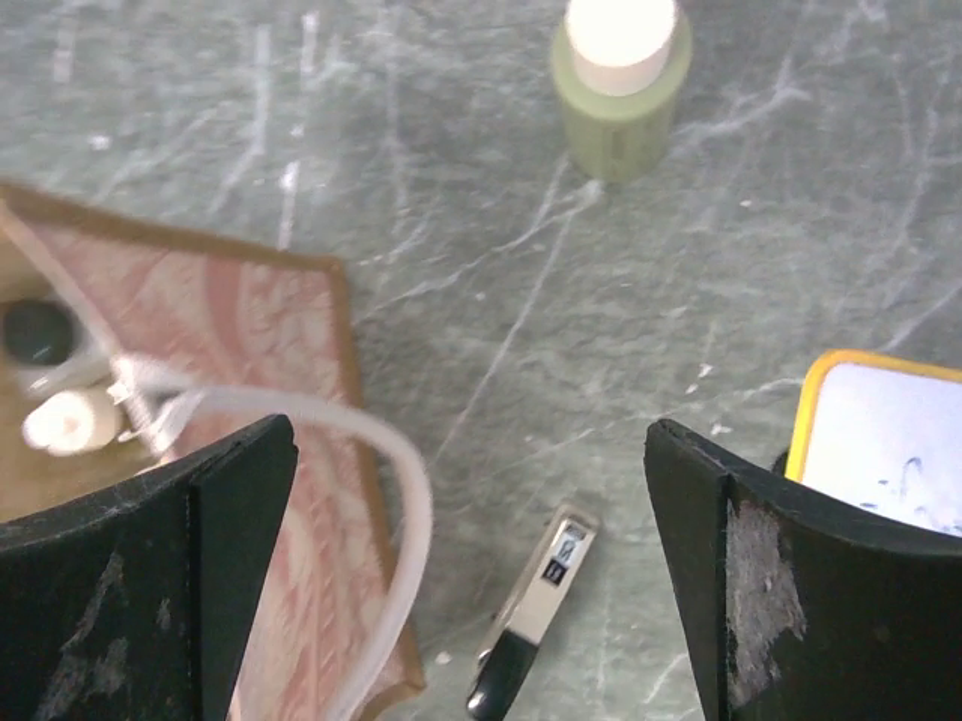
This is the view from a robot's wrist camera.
Q: Along the gripper's pointing direction, would the cream strap at (145, 376) lie beyond a 2 cm advance?
Options: No | Yes
A: Yes
Q: Verify: TCP axis passes within 3 cm of the white cap at (620, 38).
Options: Yes | No
A: No
Q: tcp to the white cap at (620, 38) along the approach axis, how far
Options: 27.6 cm | 18.8 cm
A: 18.8 cm
